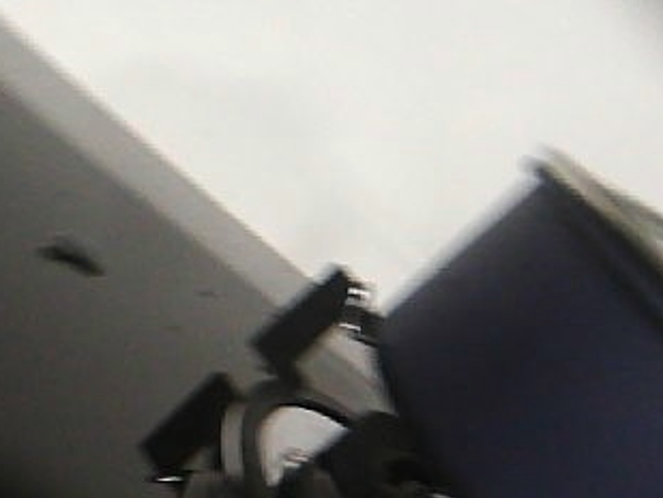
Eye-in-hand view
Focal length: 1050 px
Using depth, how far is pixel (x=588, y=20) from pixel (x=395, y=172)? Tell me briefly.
Taking depth into account, pixel (x=588, y=20) and pixel (x=395, y=172) are 5.3 inches apart.
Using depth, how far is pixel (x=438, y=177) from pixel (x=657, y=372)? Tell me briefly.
Taking depth into account, pixel (x=438, y=177) and pixel (x=657, y=372) are 13.1 inches apart.
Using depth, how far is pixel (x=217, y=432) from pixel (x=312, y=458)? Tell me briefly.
Taking depth into account, pixel (x=217, y=432) and pixel (x=312, y=458) are 1.7 inches apart.
